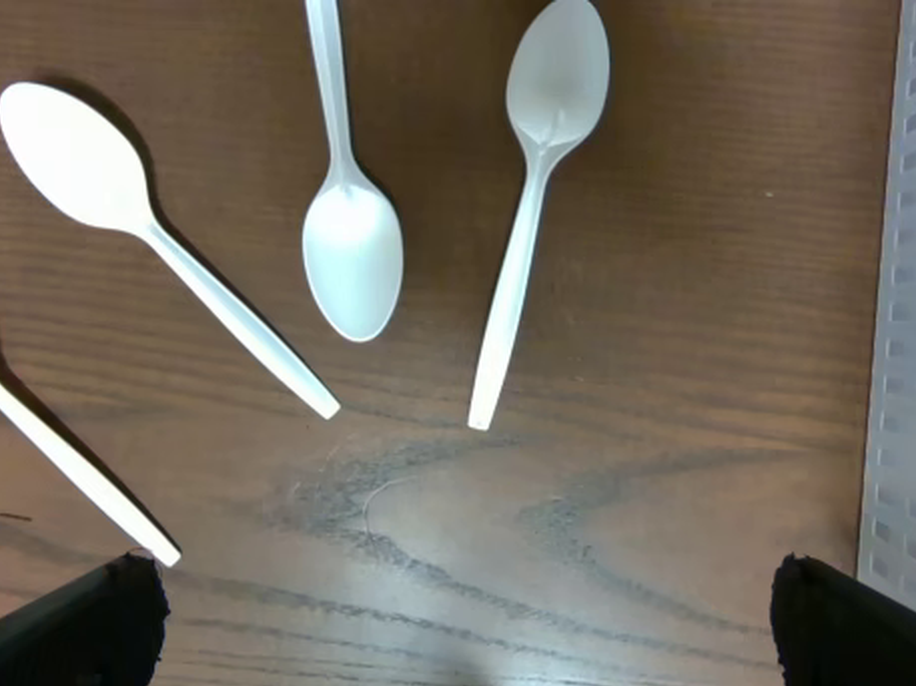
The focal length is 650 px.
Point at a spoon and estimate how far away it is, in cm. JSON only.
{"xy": [75, 153], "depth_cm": 24.5}
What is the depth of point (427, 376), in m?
0.26
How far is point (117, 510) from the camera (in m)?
0.26
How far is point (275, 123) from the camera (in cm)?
25.1
